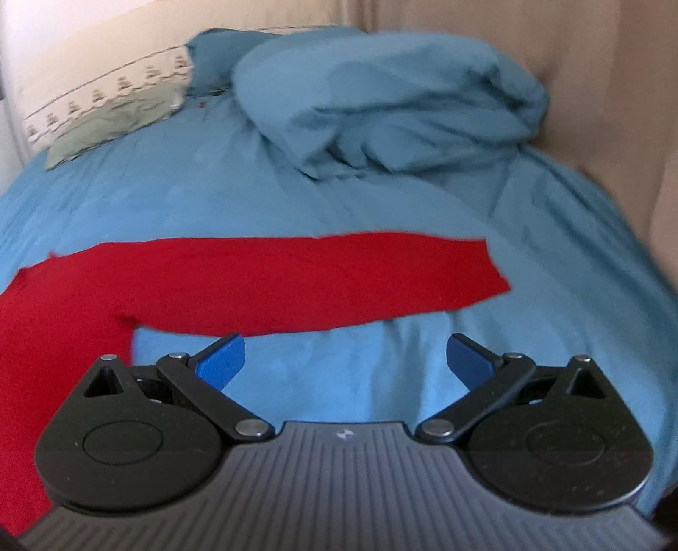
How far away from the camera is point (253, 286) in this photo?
31.2 cm

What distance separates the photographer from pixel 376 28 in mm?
842

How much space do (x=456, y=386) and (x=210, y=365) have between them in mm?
197

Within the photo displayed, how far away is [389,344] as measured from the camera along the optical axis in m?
0.262

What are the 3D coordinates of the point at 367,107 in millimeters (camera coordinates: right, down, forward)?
(31, -220, 392)

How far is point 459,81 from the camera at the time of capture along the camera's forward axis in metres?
0.405

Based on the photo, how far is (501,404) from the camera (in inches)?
2.56

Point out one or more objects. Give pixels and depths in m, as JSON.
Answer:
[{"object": "bundled blue duvet", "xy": [390, 98], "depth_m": 0.395}]

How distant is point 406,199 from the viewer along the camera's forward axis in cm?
39.9

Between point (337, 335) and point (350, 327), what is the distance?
14 millimetres

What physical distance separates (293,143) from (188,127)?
58.9cm

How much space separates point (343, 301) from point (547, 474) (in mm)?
259

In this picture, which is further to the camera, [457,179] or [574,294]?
[457,179]

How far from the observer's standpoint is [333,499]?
0.040 meters

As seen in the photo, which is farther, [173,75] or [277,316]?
[173,75]

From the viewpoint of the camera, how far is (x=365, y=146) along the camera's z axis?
0.412 metres

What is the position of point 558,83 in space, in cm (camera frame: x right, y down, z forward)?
(46.5, -40.2, 47.9)

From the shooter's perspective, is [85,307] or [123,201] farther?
[123,201]
